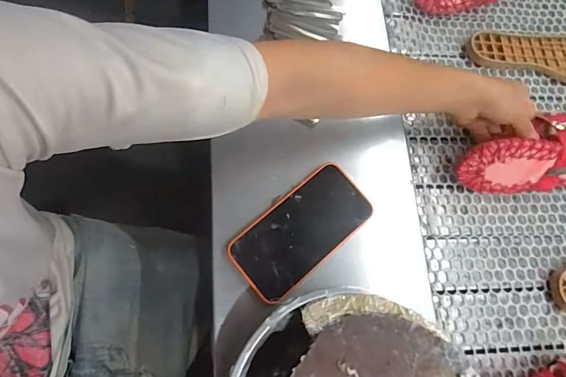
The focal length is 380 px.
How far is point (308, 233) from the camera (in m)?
0.41
